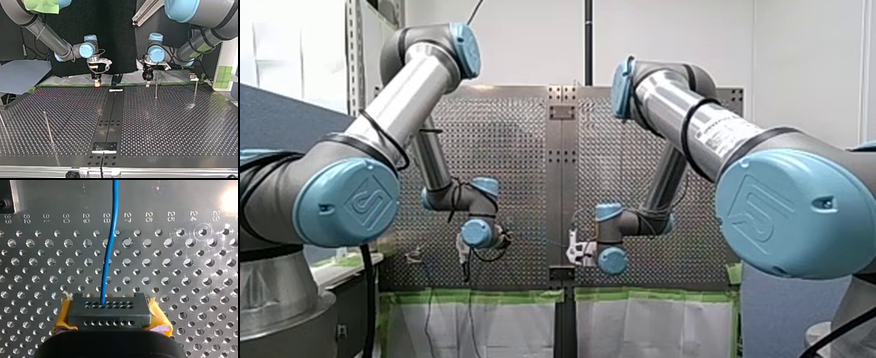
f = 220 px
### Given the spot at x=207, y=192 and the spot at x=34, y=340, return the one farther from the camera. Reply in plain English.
Comparing the spot at x=34, y=340 and the spot at x=207, y=192, the more distant object is the spot at x=34, y=340.

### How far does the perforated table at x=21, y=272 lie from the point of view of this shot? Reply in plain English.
The perforated table at x=21, y=272 sits 9.4 inches from the camera.

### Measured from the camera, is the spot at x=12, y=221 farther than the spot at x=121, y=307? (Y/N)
Y.

